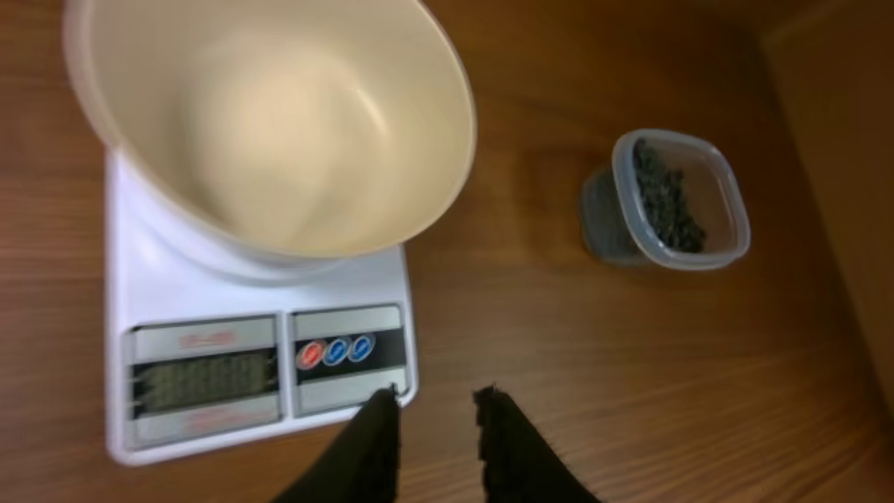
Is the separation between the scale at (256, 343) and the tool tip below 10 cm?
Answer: no
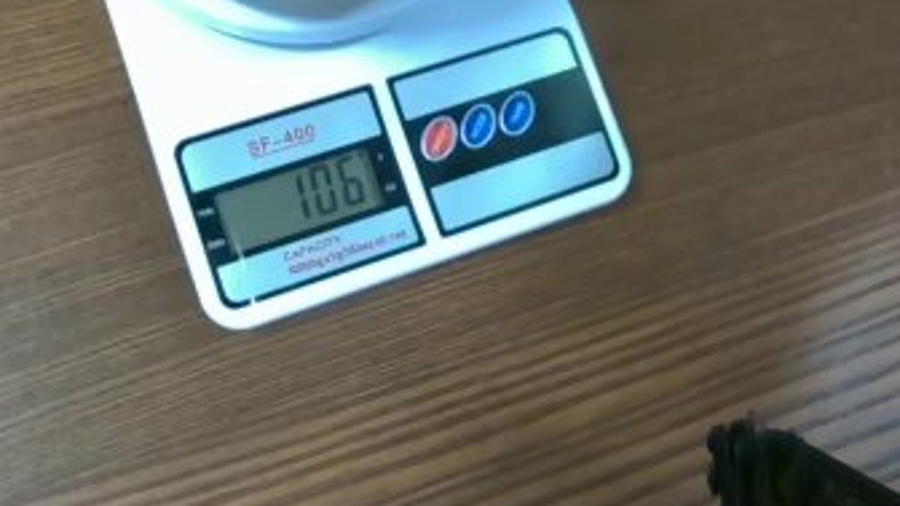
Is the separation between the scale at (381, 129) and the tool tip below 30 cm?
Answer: yes
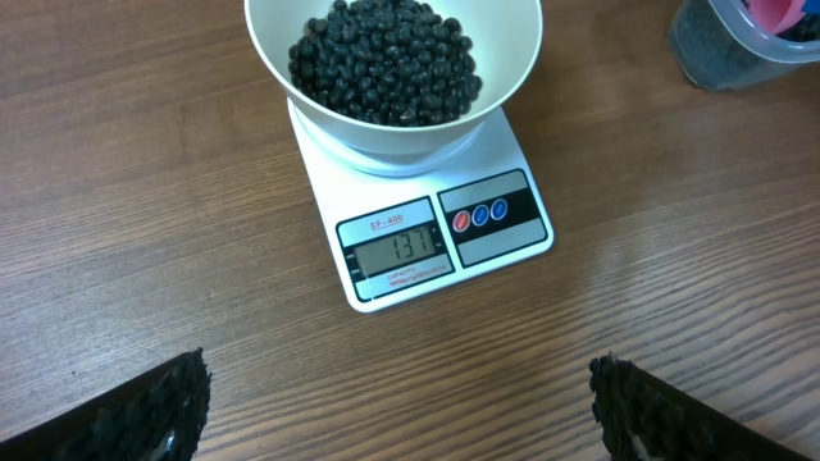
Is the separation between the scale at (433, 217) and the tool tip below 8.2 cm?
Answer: no
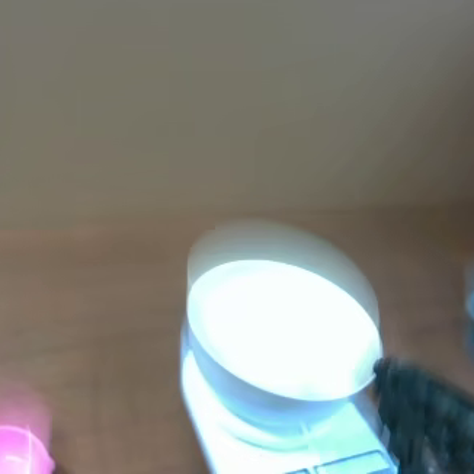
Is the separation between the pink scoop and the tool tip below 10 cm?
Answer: no
